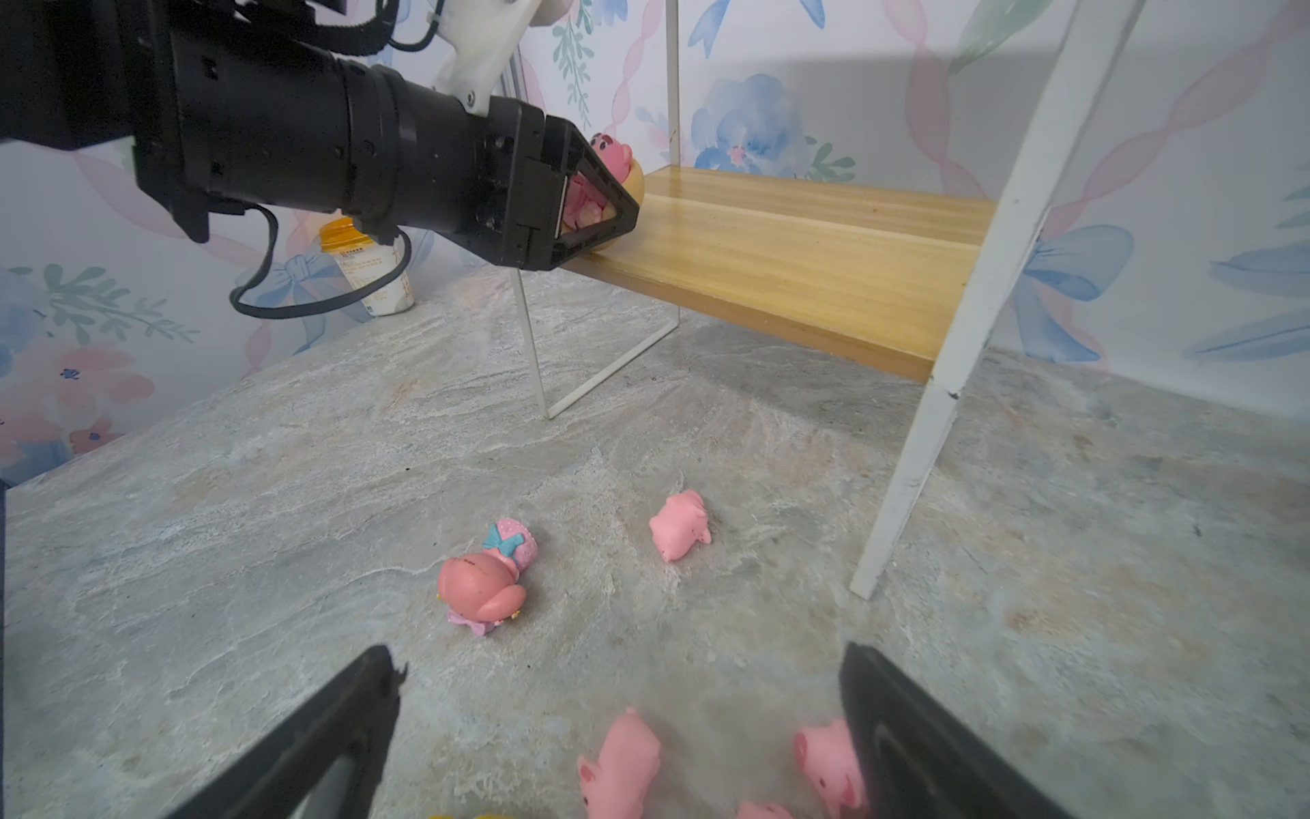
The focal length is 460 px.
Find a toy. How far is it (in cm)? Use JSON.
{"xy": [679, 524], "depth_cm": 29.9}
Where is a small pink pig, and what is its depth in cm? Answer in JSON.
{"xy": [616, 780], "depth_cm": 19.9}
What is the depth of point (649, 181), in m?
0.413
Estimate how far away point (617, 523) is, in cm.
33.7
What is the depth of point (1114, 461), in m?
0.338
